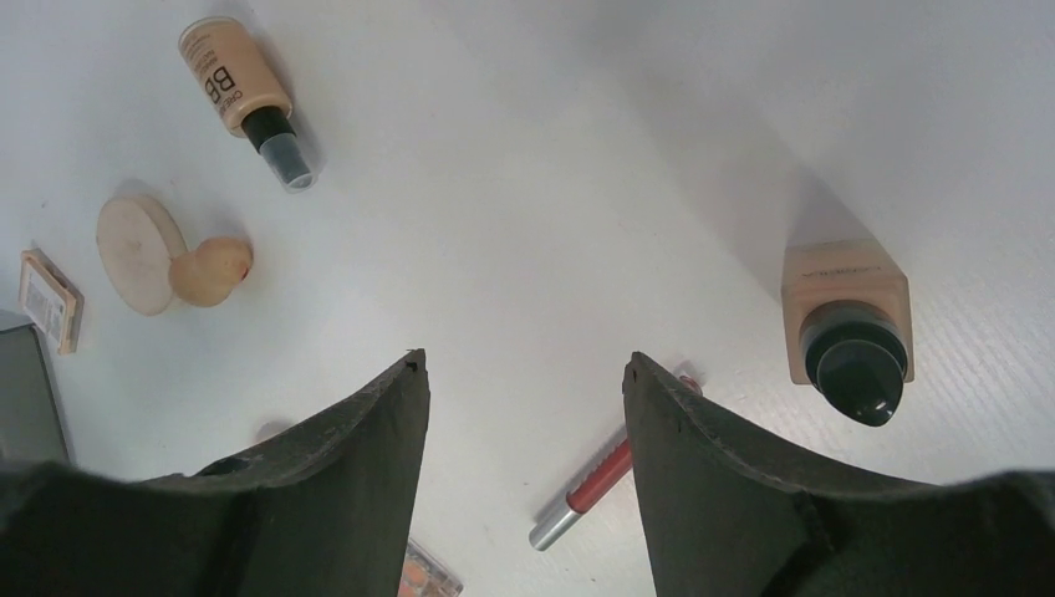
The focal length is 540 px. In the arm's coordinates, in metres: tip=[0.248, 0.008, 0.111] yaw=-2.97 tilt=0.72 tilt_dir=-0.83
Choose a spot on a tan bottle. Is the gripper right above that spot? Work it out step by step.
Tan bottle: at (844, 292)
Spot straight below the gripper: (630, 272)
Error right in the image: about 0.078 m
Error up in the image: about 0.018 m, ignoring height (the point only appears below the landing spot because of the viewpoint)
Image right, in the arm's axes = (cos(yaw), sin(yaw)) = (cos(-2.97), sin(-2.97)) = (-0.985, -0.171)
Image up, in the arm's axes = (-sin(yaw), cos(yaw)) = (0.171, -0.985)
Move = error right * image right + error up * image up = 0.078 * (-0.985, -0.171) + 0.018 * (0.171, -0.985) = (-0.074, -0.031) m
New position = tip + move = (0.248, 0.008) + (-0.074, -0.031) = (0.174, -0.023) m
Distance to move = sqrt((-0.074)^2 + (-0.031)^2) = 0.080 m
Lined up (within 0.02 m)? 0.080 >= 0.02, so no
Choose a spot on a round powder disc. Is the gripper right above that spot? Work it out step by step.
Round powder disc: at (141, 243)
Spot straight below the gripper: (630, 272)
Error right in the image: about -0.353 m
Error up in the image: about -0.014 m, ignoring height (the point only appears above the landing spot because of the viewpoint)
Image right, in the arm's axes = (cos(yaw), sin(yaw)) = (cos(-2.97), sin(-2.97)) = (-0.985, -0.171)
Image up, in the arm's axes = (-sin(yaw), cos(yaw)) = (0.171, -0.985)
Move = error right * image right + error up * image up = -0.353 * (-0.985, -0.171) + (-0.014) * (0.171, -0.985) = (0.345, 0.074) m
New position = tip + move = (0.248, 0.008) + (0.345, 0.074) = (0.593, 0.082) m
Distance to move = sqrt(0.345^2 + 0.074^2) = 0.353 m
Lined up (within 0.02 m)? 0.353 >= 0.02, so no
